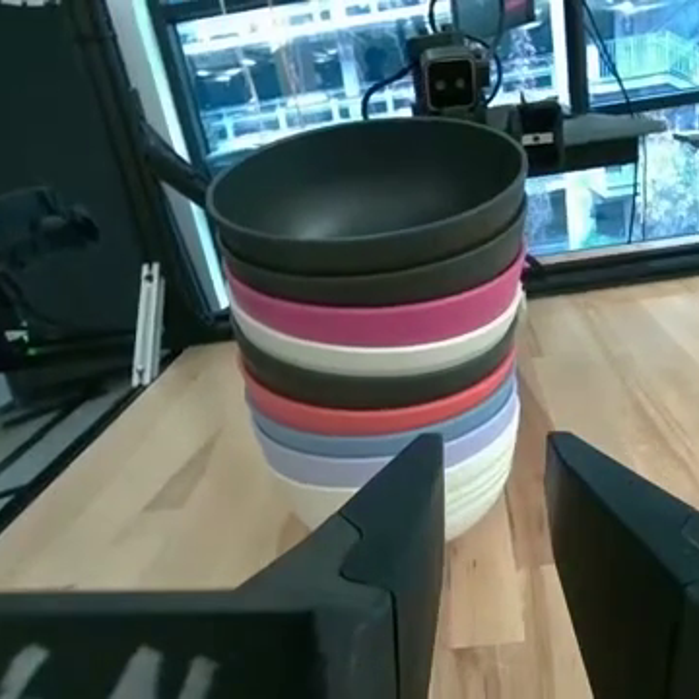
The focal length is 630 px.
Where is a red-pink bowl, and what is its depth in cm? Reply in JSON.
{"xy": [416, 323], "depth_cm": 26.7}
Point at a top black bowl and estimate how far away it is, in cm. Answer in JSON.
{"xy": [364, 197], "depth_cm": 35.7}
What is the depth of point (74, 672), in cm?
3.6
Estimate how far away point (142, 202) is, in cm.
72.1
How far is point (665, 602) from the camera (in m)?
0.063
